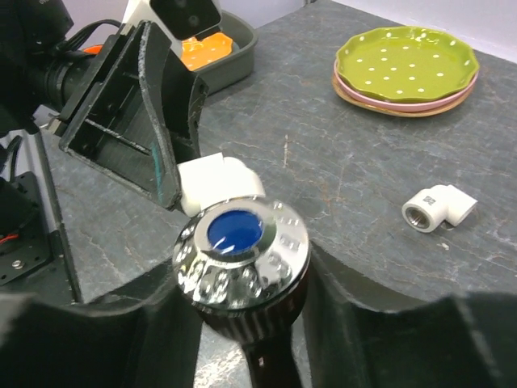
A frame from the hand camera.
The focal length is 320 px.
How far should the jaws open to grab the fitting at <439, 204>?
3.9 centimetres

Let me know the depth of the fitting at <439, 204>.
31.5 centimetres

